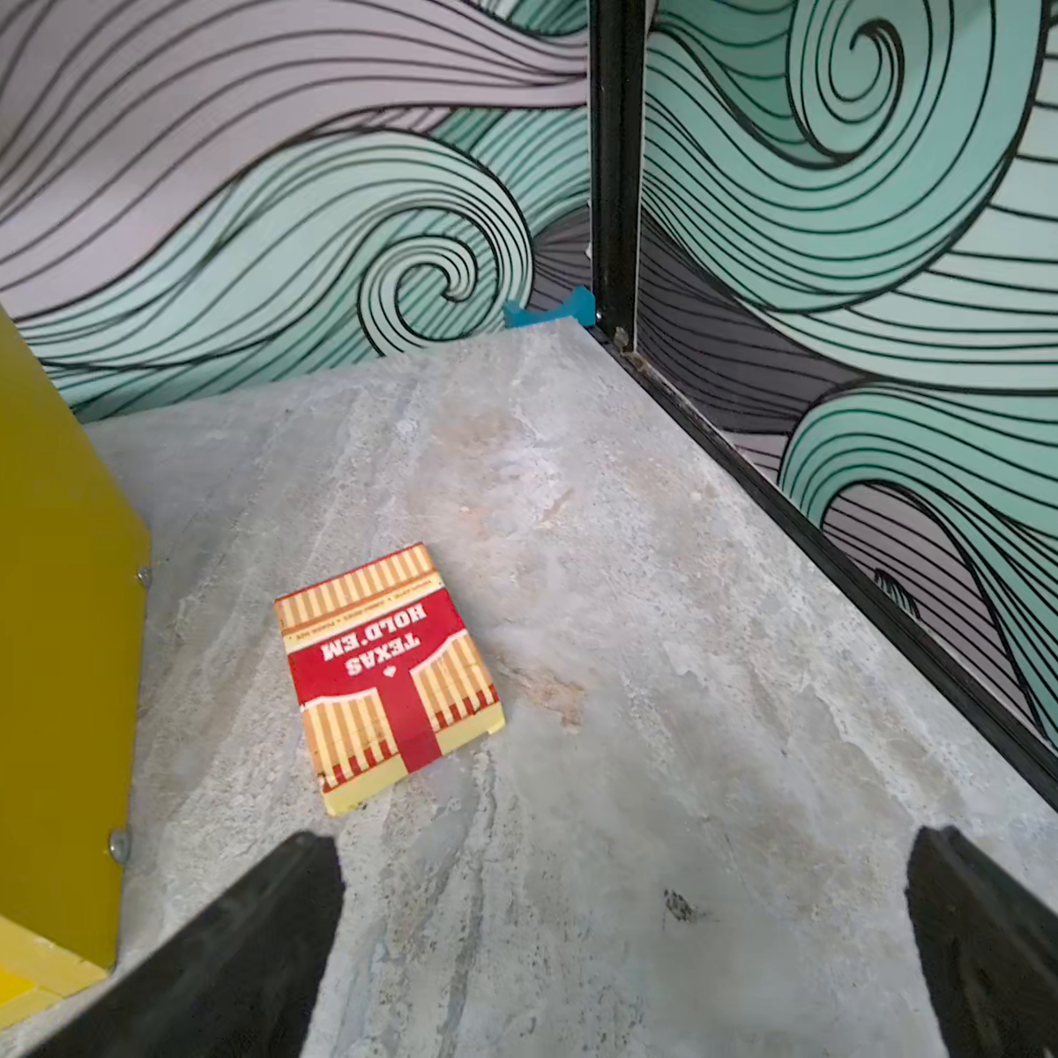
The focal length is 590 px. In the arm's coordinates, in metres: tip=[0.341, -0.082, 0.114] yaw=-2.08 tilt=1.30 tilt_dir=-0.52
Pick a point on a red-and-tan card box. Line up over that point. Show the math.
Red-and-tan card box: pixel (394, 685)
Going straight down, the gripper lands at: (609, 1024)
Gap right in the image ≈ -0.082 m
Gap up in the image ≈ 0.091 m
Image right, in the arm's axes = (cos(yaw), sin(yaw)) = (cos(-2.08), sin(-2.08)) = (-0.487, -0.873)
Image up, in the arm's axes = (-sin(yaw), cos(yaw)) = (0.873, -0.487)
Move = gap right × image right + gap up × image up = -0.082 × (-0.487, -0.873) + 0.091 × (0.873, -0.487) = (0.119, 0.027) m
Target = tip + move = (0.341, -0.082) + (0.119, 0.027) = (0.460, -0.055) m
Distance to move = √(0.119² + 0.027²) = 0.122 m
Lined up to begin with (within 0.02 m)? 0.122 ≥ 0.02, so no
